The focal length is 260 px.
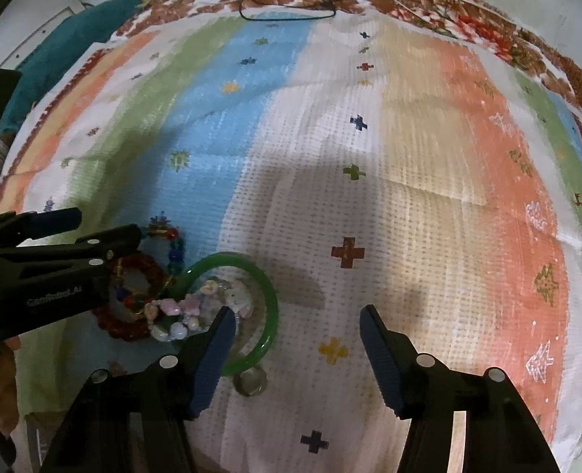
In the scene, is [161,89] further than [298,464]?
Yes

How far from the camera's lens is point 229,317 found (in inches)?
4.05

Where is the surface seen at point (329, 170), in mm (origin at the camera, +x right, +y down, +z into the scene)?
(28, -47, 178)

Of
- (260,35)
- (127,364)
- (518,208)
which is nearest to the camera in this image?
(127,364)

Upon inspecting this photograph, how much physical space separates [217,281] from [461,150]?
22.9 centimetres

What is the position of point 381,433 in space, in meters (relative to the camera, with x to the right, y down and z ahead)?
(0.051, 0.113, 0.107)

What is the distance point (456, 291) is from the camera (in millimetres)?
139

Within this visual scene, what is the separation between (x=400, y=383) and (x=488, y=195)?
18.6 centimetres

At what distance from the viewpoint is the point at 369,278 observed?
0.14m

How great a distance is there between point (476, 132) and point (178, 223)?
290 millimetres

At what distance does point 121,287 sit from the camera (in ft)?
0.48

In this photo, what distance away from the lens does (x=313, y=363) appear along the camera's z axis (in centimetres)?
12.9

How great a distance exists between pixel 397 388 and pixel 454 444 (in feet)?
0.40

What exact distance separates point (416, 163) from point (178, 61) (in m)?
0.35

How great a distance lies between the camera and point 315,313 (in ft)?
0.46

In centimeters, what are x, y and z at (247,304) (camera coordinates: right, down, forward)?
(-2.6, 4.0, 14.6)

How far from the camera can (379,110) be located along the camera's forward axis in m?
0.20

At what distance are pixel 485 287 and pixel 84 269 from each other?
228mm

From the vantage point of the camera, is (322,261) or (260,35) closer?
(322,261)

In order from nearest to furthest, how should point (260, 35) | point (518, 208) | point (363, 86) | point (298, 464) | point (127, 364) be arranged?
point (298, 464), point (127, 364), point (518, 208), point (363, 86), point (260, 35)

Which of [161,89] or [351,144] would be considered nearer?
[351,144]

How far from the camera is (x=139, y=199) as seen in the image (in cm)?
18.7

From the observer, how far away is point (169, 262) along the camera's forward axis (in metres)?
0.16
